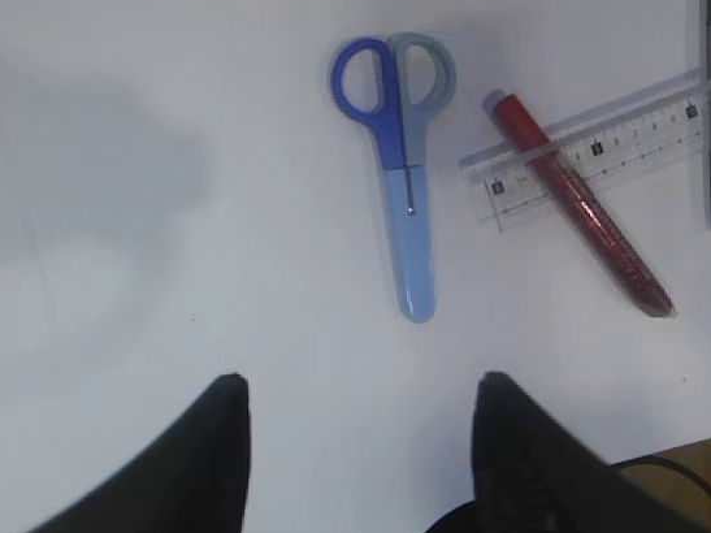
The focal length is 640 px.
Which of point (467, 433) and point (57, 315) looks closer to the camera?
point (57, 315)

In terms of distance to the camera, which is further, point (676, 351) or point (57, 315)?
point (676, 351)

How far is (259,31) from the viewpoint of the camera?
25.6 cm

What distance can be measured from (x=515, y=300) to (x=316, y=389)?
100mm

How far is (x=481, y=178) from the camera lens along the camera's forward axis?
0.28 meters

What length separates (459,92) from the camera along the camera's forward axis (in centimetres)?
27.8

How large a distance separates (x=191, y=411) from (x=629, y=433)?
0.906 feet

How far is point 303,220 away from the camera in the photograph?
10.60 inches

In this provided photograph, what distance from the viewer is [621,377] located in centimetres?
31.4

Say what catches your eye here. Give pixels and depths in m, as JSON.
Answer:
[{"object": "blue scissors", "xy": [403, 173], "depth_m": 0.269}]

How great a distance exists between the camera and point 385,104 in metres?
0.27

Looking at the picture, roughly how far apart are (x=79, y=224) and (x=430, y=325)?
6.01 inches

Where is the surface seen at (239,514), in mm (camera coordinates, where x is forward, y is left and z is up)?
(111, 20, -42)

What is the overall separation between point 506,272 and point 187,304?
0.14 metres

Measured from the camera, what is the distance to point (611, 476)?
8.5 cm

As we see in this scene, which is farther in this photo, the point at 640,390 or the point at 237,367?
the point at 640,390

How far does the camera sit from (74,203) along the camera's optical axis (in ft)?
0.81

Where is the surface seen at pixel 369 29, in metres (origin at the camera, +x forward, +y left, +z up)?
(0.266, -0.006, 0.099)
